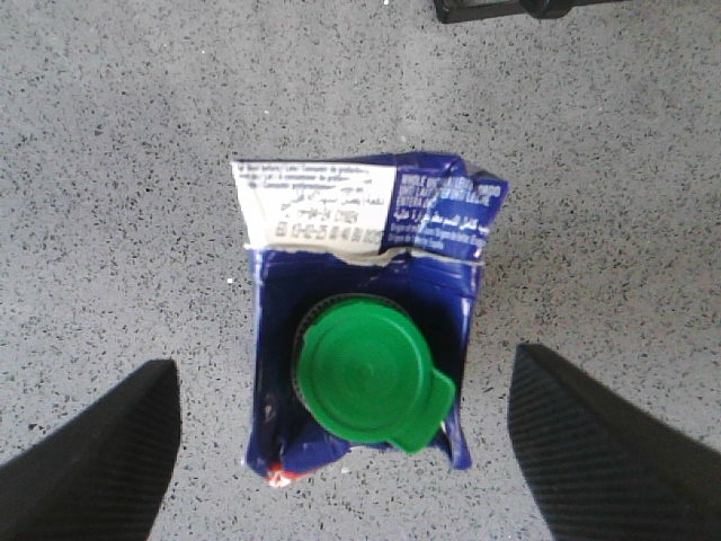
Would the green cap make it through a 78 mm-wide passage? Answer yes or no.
yes
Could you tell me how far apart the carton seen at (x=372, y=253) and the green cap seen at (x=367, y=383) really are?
32 mm
